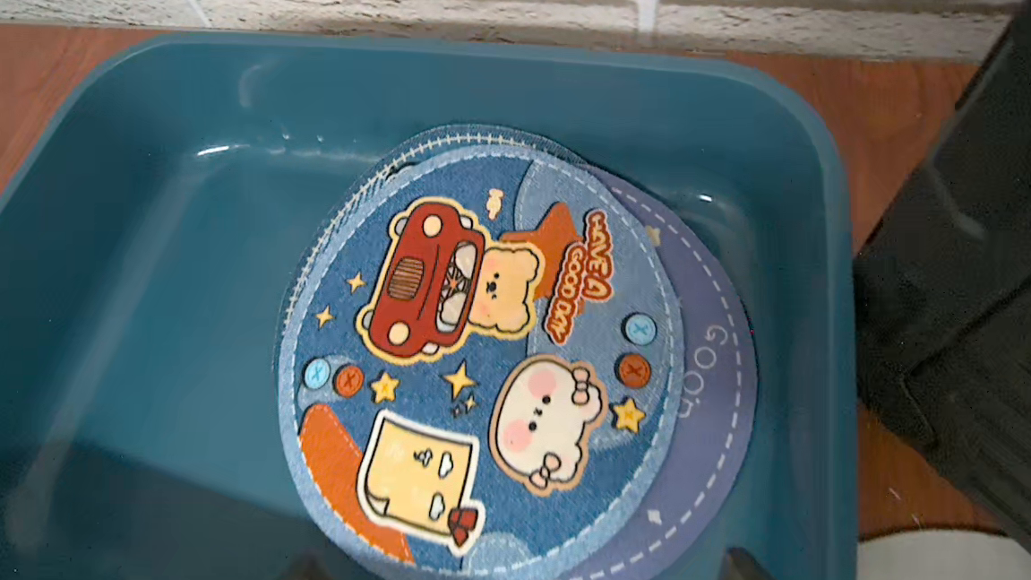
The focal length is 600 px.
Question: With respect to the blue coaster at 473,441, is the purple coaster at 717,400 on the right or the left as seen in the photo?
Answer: Right.

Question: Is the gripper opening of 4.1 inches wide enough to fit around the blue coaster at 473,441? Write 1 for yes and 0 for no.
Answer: 0

